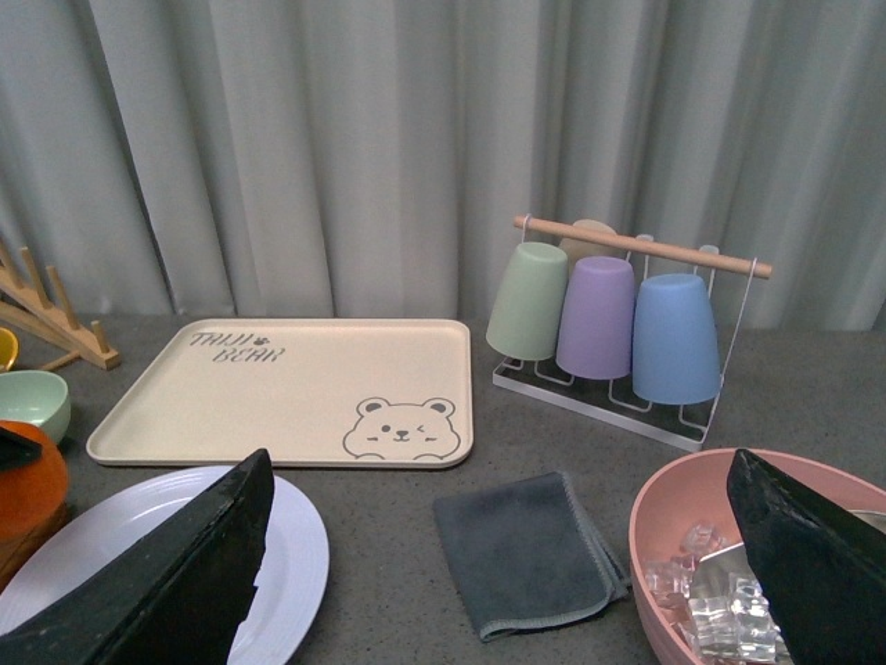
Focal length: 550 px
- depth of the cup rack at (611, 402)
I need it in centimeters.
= 59.4
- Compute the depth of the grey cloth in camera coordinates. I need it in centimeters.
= 41.5
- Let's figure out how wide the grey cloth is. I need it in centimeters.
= 12.1
